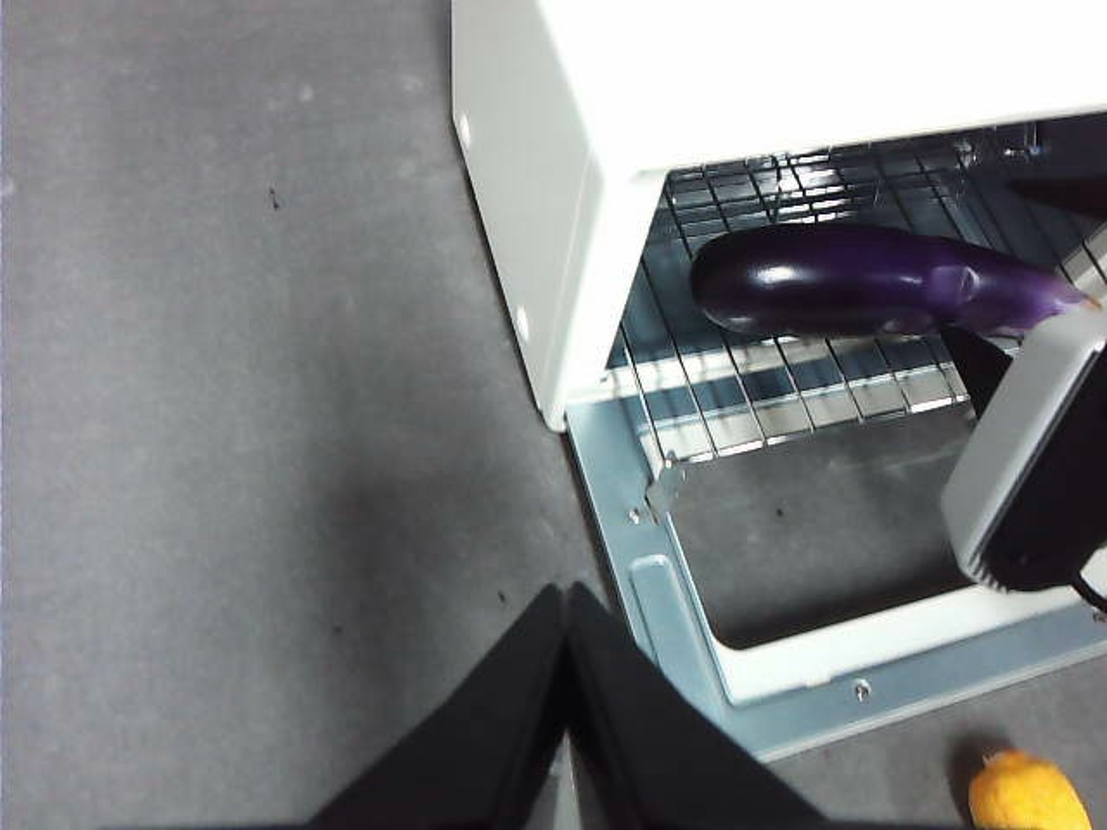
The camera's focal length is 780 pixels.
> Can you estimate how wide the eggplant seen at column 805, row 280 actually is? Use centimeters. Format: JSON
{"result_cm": 4.2}
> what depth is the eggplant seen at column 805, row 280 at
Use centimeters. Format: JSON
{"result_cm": 30.1}
